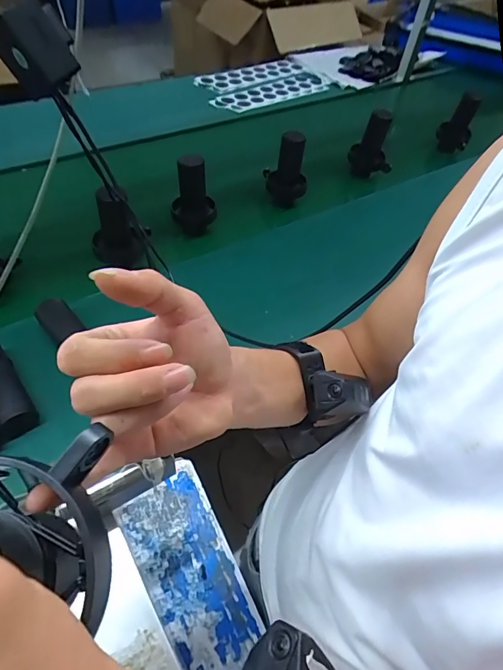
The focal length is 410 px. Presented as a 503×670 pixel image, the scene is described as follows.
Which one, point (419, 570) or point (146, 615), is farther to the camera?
point (146, 615)

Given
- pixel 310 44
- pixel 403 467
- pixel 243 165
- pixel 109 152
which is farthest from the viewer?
pixel 310 44

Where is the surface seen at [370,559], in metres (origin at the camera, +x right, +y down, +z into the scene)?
(0.077, 0.146, 0.268)

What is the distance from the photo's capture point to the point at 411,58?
61.97 inches

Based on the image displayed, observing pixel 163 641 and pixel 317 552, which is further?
pixel 163 641

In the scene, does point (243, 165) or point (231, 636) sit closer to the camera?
point (231, 636)

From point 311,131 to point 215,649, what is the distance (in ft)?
4.339

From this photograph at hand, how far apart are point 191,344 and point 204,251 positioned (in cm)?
71.5

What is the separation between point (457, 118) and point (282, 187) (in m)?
0.633

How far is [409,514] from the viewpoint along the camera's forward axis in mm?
247

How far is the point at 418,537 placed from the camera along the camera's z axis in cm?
23.6

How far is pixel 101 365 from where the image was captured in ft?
0.651

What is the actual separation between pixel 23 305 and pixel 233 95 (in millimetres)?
990

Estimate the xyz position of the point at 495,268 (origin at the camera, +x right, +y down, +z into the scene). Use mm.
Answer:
(133, -36, 225)

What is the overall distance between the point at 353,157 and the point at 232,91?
0.569m

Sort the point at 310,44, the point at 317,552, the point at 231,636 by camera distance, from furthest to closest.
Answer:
the point at 310,44
the point at 231,636
the point at 317,552

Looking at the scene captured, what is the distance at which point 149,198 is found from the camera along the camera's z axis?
1029 mm

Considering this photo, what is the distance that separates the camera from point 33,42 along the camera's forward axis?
45.7 cm

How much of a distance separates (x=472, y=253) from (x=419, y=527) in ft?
0.530

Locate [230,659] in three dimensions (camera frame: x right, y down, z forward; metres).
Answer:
(-0.025, 0.383, 0.486)

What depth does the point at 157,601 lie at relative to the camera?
1.684 ft

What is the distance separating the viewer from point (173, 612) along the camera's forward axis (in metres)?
0.510

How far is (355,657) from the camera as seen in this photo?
0.956 ft
